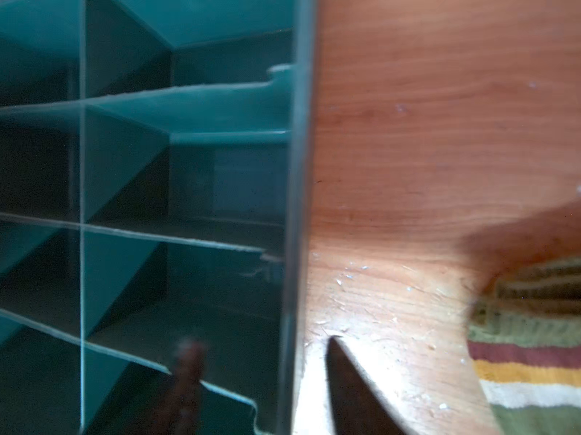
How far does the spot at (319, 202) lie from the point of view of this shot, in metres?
0.157 metres
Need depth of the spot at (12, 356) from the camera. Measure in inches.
6.1 inches
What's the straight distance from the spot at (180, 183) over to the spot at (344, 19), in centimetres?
14.6 centimetres
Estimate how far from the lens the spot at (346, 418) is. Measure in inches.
2.9 inches
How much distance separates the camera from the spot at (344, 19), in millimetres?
146 millimetres
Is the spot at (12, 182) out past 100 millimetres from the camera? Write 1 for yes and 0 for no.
1
